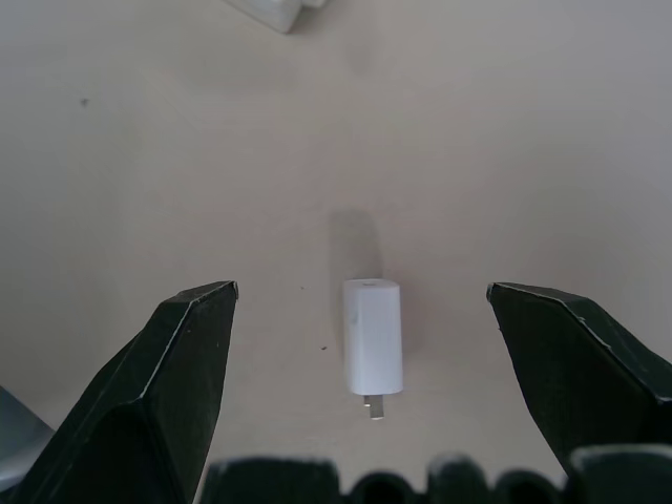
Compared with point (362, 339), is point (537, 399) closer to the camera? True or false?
True
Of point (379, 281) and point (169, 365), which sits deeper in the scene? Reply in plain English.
Point (379, 281), I'd say.
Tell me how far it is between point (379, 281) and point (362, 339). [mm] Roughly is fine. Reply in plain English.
It comes to 31 mm.
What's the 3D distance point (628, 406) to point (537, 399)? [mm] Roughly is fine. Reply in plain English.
Roughly 23 mm.
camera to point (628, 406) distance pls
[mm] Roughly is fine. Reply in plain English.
61 mm from the camera.
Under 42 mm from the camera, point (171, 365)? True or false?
False
